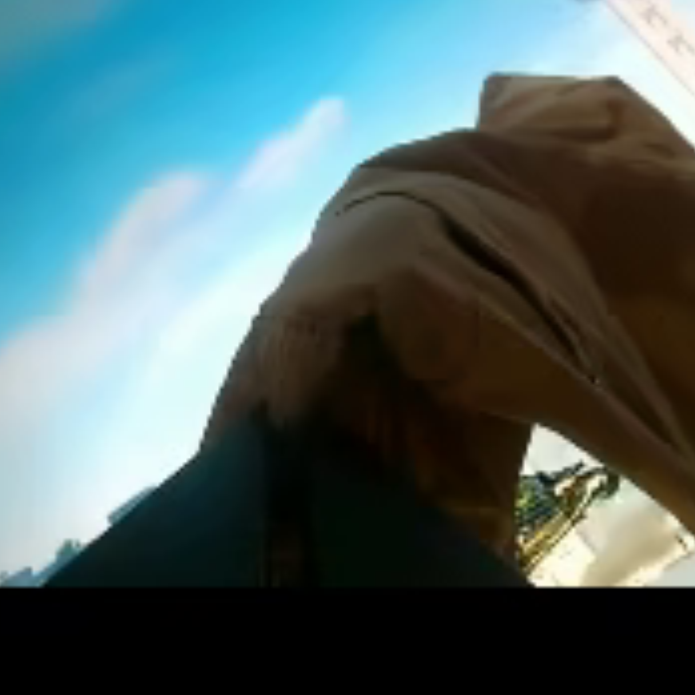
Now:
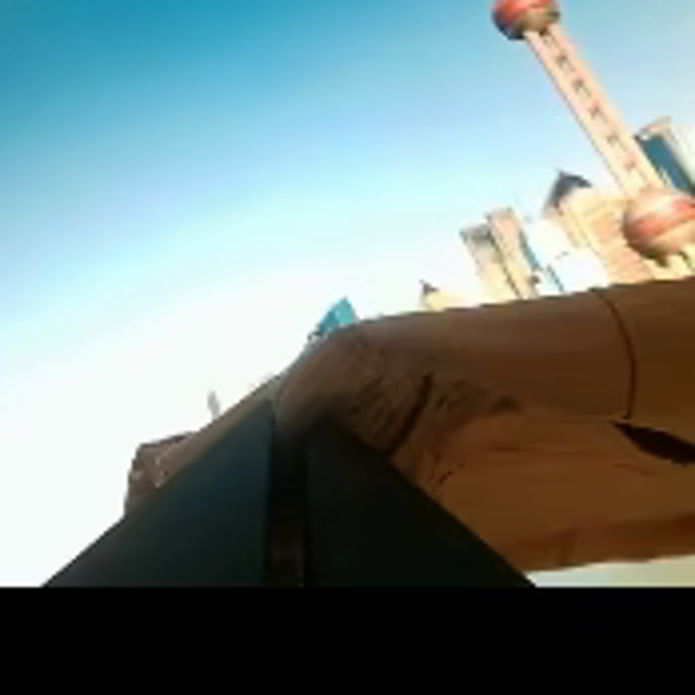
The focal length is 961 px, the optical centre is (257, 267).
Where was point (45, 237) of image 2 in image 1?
[107, 369]
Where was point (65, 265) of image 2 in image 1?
[133, 398]
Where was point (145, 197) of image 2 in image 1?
[202, 304]
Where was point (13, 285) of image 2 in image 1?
[84, 429]
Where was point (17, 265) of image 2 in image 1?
[84, 406]
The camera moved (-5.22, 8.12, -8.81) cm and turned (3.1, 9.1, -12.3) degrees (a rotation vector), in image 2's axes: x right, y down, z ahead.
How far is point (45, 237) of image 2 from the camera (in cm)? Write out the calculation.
Same point in image 1: (107, 369)
Lens distortion: small
With the camera's turn undone = (107, 369) rotated by (-3.1, -9.1, 12.3) degrees = (-80, 374)
Shift in y = 374 - 237 = 137 px
Pixels from centre = 374 - 267 = 107 px
Depth = (focal length · move down - pixels from centre · move ahead) / shift = (961 · 8.12 - 107 · (-8.81)) / 137 = (7803.32 - (-942.67)) / 137 = 8745.99 / 137 = 63.8 cm
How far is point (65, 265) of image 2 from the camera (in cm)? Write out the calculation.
Same point in image 1: (133, 398)
Lens distortion: small
With the camera's turn undone = (133, 398) rotated by (-3.1, -9.1, 12.3) degrees = (-60, 409)
Shift in y = 409 - 265 = 144 px
Pixels from centre = 409 - 267 = 142 px
Depth = (focal length · move down - pixels from centre · move ahead) / shift = (961 · 8.12 - 142 · (-8.81)) / 144 = (7803.32 - (-1251.02)) / 144 = 9054.34 / 144 = 62.9 cm
